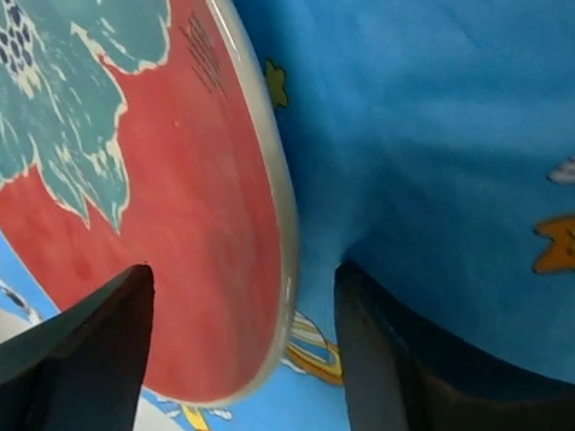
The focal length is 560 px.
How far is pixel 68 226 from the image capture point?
0.799ft

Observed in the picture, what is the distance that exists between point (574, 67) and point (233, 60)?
2.29 inches

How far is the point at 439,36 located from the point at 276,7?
3.8cm

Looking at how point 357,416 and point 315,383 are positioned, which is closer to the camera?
point 357,416

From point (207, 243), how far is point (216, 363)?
1.67 inches

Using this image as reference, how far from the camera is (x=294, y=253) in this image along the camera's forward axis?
12.4 centimetres

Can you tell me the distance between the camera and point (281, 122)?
13.7cm

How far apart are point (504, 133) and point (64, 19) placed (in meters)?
0.137

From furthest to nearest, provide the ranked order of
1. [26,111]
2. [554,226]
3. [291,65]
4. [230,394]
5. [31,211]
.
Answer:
[31,211] → [26,111] → [230,394] → [291,65] → [554,226]

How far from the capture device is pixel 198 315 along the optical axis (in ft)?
0.627

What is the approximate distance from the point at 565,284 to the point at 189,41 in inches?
3.77

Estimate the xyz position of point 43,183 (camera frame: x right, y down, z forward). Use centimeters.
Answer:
(-10.8, -1.4, 24.3)

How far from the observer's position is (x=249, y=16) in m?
0.127

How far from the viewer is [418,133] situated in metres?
0.113

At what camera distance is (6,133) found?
0.792ft

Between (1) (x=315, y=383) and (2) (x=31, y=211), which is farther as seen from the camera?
(2) (x=31, y=211)

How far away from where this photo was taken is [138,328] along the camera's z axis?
0.130 meters

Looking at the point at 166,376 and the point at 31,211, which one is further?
the point at 31,211

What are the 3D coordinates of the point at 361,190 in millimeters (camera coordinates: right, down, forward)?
(17, -6, 131)

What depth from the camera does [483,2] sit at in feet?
0.306

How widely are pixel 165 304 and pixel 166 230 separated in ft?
0.113

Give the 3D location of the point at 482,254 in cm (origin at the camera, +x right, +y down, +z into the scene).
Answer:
(4.0, 0.8, 11.7)

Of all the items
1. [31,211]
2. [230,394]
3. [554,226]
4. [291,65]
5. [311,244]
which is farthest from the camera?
[31,211]
